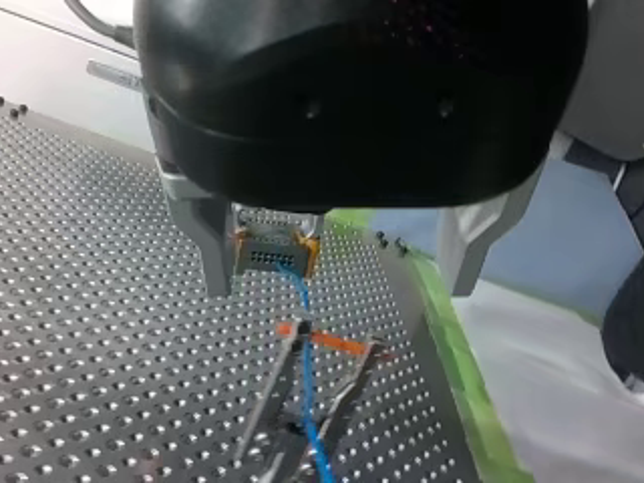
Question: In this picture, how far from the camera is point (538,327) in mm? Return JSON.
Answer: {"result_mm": 791}

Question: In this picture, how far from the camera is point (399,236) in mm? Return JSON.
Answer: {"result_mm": 900}

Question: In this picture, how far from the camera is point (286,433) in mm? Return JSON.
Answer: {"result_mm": 210}

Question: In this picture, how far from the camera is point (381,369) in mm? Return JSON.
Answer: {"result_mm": 528}

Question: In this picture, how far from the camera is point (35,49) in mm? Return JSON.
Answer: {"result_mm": 1143}

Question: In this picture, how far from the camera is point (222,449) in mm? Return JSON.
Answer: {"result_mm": 370}

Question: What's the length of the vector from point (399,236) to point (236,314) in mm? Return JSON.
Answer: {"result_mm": 431}

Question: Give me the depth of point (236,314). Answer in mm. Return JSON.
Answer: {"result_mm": 518}

